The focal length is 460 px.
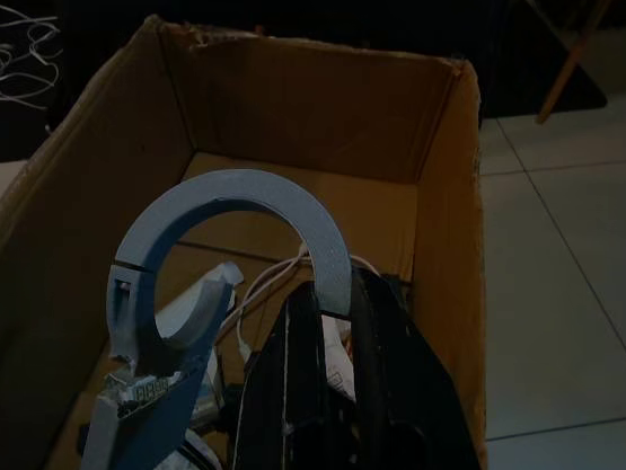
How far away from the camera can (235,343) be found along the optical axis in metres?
0.387

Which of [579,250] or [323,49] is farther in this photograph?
[579,250]

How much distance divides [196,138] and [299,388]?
472 mm

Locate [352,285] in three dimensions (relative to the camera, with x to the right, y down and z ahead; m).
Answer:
(0.008, 0.010, 0.095)

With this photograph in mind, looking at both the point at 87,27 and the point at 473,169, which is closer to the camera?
the point at 473,169

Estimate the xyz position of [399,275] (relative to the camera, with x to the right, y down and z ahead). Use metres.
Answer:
(0.079, 0.037, 0.428)

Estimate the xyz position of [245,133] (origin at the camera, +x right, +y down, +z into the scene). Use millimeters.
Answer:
(-72, -108, 481)

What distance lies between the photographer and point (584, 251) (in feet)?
3.120

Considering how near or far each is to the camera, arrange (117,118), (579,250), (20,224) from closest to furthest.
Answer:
(20,224), (117,118), (579,250)

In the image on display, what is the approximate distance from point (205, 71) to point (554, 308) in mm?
782

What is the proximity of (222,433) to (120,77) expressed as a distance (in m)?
0.291

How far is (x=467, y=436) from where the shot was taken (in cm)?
6.8

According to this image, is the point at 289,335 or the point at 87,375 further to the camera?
the point at 87,375

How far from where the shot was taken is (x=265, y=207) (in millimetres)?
105

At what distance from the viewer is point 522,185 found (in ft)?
3.428

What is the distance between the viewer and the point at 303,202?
0.335 ft

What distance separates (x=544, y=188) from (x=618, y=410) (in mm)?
466

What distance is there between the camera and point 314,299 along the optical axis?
0.096m

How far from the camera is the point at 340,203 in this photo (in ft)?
1.578

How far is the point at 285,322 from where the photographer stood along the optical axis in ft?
0.292

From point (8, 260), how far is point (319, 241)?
258 millimetres

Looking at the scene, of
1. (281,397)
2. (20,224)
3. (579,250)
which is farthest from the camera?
(579,250)

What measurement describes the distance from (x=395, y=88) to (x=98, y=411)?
1.187ft
